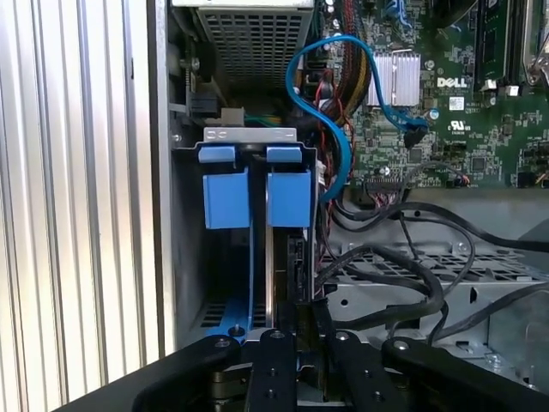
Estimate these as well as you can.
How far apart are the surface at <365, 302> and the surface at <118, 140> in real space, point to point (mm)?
254 mm

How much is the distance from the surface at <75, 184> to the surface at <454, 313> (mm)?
331 mm

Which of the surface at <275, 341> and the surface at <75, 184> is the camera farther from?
The surface at <75, 184>

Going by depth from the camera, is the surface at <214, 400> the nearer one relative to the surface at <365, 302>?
Yes

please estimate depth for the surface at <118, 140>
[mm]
310 mm

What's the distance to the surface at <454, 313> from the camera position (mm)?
232 mm

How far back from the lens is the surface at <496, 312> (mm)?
224 mm

